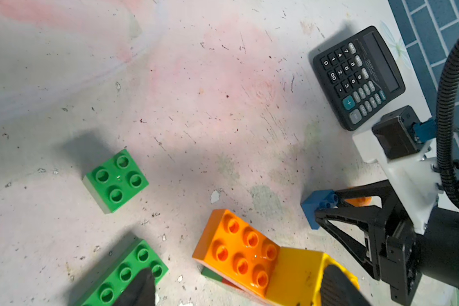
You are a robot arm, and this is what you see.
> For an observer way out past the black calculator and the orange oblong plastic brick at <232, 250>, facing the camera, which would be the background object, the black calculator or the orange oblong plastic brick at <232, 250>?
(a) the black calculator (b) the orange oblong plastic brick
b
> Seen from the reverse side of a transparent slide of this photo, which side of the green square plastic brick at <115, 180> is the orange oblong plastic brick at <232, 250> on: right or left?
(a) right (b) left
b
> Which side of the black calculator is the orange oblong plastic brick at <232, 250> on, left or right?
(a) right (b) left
b
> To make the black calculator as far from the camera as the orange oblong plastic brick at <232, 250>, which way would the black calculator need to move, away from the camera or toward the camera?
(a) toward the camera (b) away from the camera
a
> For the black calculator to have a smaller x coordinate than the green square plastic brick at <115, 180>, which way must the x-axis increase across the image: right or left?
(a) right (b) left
b
